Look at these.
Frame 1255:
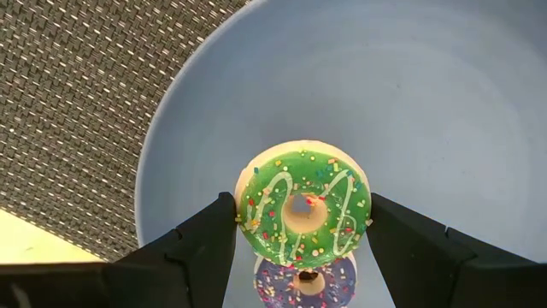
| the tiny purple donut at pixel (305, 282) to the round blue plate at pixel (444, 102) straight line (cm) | 10.1 |
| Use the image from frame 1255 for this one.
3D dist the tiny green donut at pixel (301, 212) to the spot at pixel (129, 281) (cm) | 6.5 |
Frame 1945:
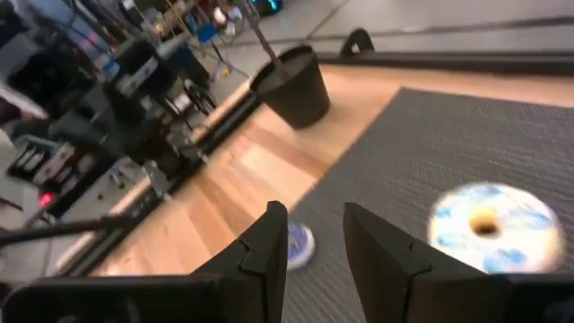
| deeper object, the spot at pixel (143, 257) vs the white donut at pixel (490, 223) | spot at pixel (143, 257) |
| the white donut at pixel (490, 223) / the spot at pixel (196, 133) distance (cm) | 59.2 |
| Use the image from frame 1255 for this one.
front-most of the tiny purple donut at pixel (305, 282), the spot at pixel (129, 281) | spot at pixel (129, 281) |
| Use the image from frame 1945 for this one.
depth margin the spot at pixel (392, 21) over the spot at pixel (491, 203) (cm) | 201.3 |
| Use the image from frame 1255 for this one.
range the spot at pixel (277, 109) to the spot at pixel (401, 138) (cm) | 5.6 |
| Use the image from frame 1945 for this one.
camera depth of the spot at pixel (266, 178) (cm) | 45.6 |
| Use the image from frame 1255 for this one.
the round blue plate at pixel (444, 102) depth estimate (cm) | 11.6 |
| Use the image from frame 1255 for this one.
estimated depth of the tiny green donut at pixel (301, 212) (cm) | 9.7 |
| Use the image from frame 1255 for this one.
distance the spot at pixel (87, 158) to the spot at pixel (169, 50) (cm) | 6.6 |
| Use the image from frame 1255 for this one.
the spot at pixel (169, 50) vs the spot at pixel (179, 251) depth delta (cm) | 5.5 |
